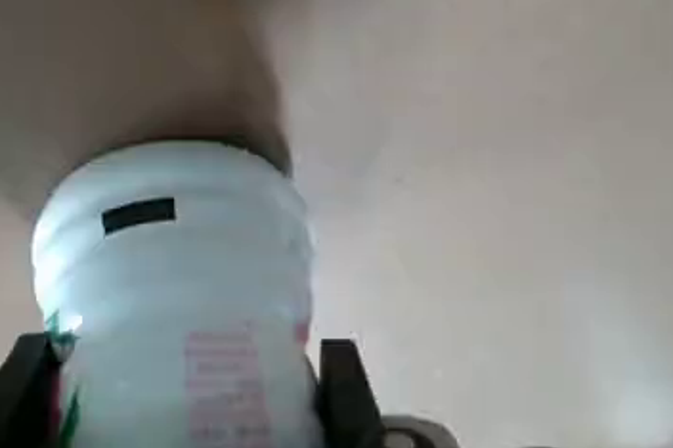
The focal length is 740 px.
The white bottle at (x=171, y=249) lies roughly 3.1 centimetres from the fingertips.
